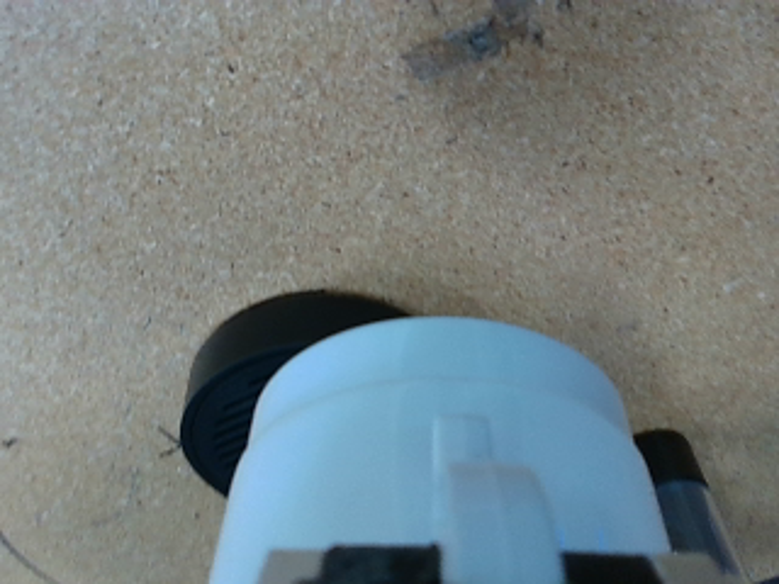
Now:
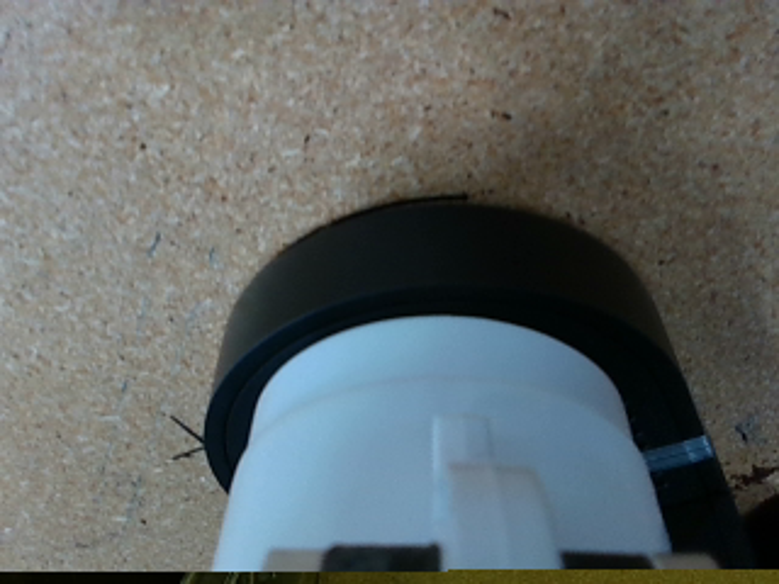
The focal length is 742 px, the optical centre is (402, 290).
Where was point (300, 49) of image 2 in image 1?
[225, 224]
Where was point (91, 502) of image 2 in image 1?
[104, 490]
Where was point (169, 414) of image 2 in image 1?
[156, 426]
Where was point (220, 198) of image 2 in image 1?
[185, 297]
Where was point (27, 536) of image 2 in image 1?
[59, 518]
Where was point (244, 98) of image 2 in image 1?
[197, 247]
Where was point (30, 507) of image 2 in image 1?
[62, 495]
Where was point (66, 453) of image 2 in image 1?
[89, 456]
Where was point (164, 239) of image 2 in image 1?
[153, 320]
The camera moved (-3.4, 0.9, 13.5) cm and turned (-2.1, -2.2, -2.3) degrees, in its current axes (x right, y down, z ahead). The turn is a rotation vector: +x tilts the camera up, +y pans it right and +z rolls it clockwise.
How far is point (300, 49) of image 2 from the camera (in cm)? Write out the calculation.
Same point in image 1: (225, 224)
Lens distortion: small
Corrected for the turn = (225, 224) rotated by (2.1, 2.2, 2.3) degrees = (258, 191)
Parallax in y = 191 − 49 = 142 px
Pixels from centre = 191 − 290 = -99 px
Depth = (focal length × move down − pixels from centre × move ahead) ÷ parallax = (742 × 0.9 − (-99) × 13.5) ÷ 142 = (667.8 − (-1336.5)) ÷ 142 = 2004.3 ÷ 142 = 14.1 cm
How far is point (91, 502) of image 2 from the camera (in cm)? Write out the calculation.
Same point in image 1: (104, 490)
Lens distortion: small
Corrected for the turn = (104, 490) rotated by (2.1, 2.2, 2.3) degrees = (132, 447)
Parallax in y = 447 − 502 = -55 px
Pixels from centre = 447 − 290 = 157 px
Depth = (focal length × move down − pixels from centre × move ahead) ÷ parallax = (742 × 0.9 − 157 × 13.5) ÷ (-55) = (667.8 − 2119.5) ÷ (-55) = -1451.7 ÷ (-55) = 26.4 cm
